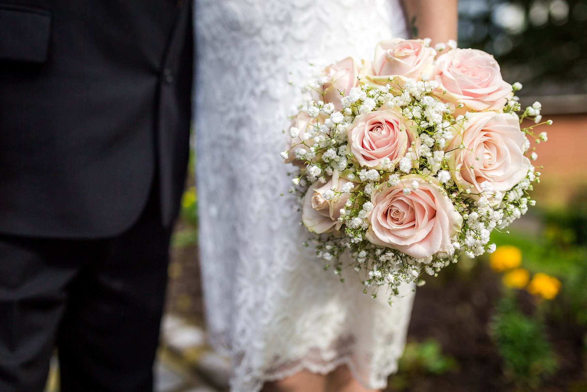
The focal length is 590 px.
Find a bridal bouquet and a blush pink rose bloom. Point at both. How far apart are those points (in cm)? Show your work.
Bridal bouquet: pixel (410, 158), depth ≈ 49.3 cm
Blush pink rose bloom: pixel (413, 218), depth ≈ 49.4 cm
Offset in the image plane ≈ 5.0 cm
Depth offset = 49.4 − 49.3 = 0.1 cm
Total distance = √(offset in the image plane² + depth offset²) = √(5.0² + 0.1²) = 5.0 cm
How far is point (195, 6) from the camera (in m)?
0.692
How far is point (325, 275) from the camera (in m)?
0.659
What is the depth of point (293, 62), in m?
0.630
